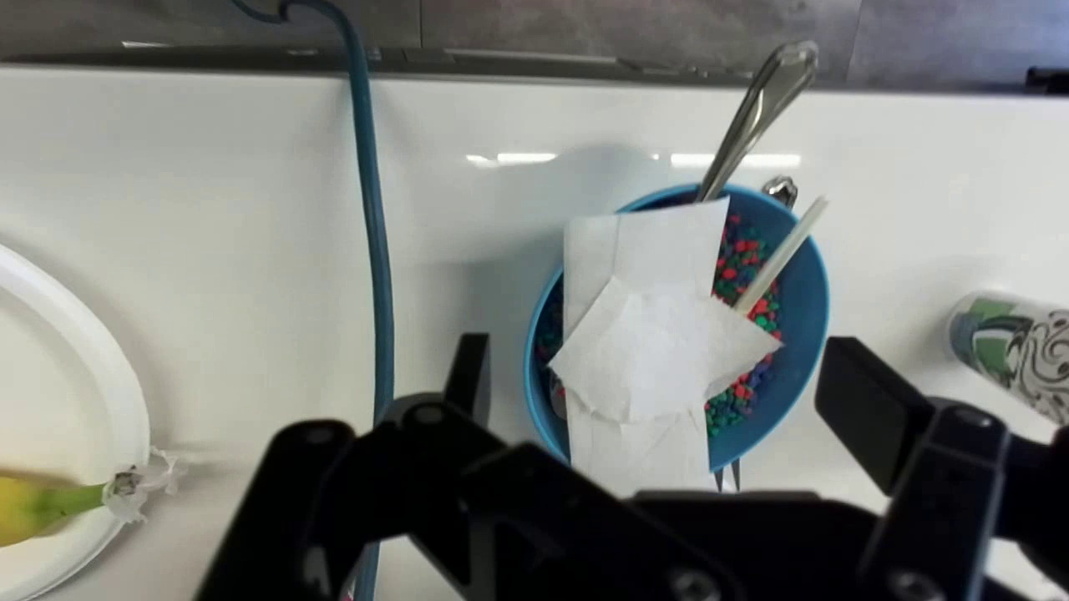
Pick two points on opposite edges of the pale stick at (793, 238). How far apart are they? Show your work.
True size ≈ 7.7 cm
Edge pixels: (739, 313), (825, 197)
Apparent size = √((825 - 739)² + (313 - 197)²) = 144 px
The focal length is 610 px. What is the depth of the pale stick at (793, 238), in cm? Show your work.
Distance = focal length · true size / apparent size = 610 · 7.7 / 144 = 32.6 cm
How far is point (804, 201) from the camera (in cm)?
38.4
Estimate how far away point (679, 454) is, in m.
0.335
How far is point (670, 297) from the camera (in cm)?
30.2
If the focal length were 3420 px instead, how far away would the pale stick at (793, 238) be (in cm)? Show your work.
Distance = focal length · true size / apparent size = 3420 · 7.7 / 144 = 182.9 cm
